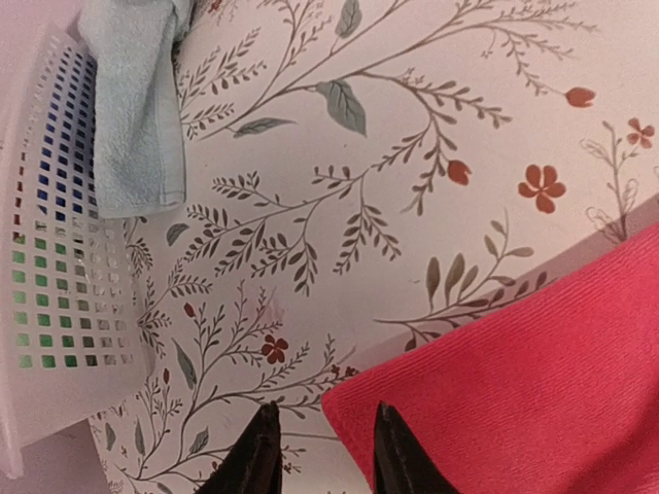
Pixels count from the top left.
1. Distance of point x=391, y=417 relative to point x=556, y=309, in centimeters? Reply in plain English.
~5.8 cm
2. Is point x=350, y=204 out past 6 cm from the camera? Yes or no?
Yes
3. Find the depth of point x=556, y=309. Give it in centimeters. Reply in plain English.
The depth is 8.8 cm.
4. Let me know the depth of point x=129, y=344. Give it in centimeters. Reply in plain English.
18.6 cm.
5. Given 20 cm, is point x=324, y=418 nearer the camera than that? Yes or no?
Yes
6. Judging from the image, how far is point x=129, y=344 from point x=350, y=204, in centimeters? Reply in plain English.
About 15.9 cm.
